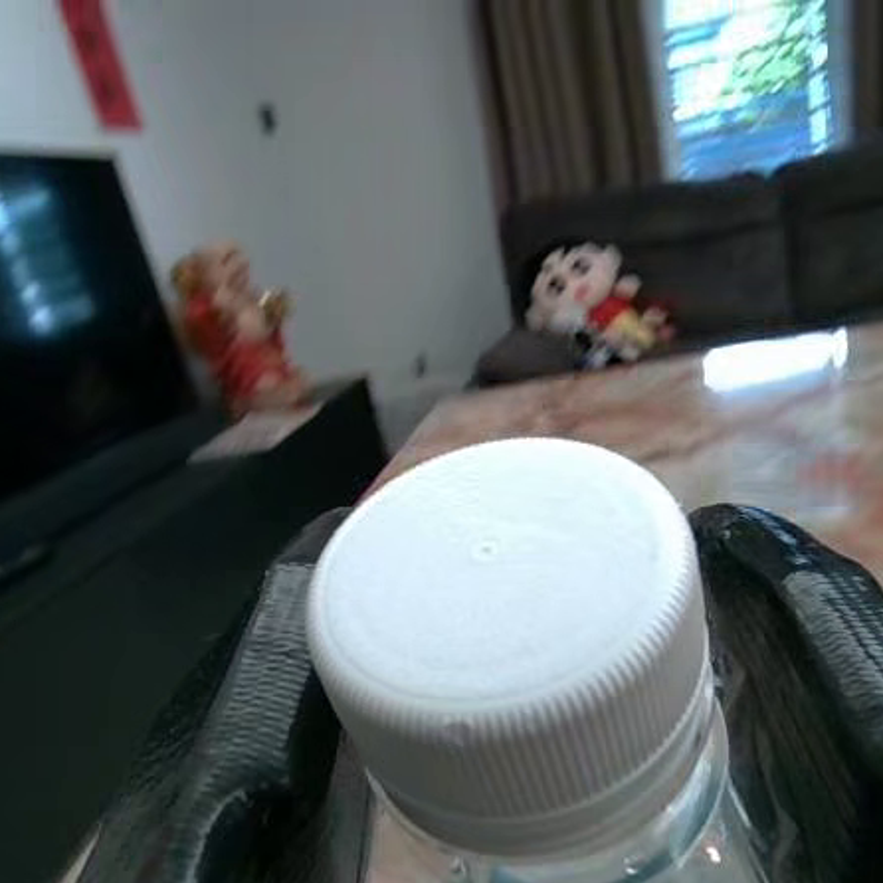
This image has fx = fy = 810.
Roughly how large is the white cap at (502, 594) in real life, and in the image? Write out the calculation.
Actual span ≈ 3.8 cm
Edges: (484, 445), (535, 854)
Span in the image = √((535 − 484)² + (854 − 445)²) = 412 px
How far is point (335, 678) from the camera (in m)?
0.06
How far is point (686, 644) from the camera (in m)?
0.07
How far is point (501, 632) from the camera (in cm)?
6.3
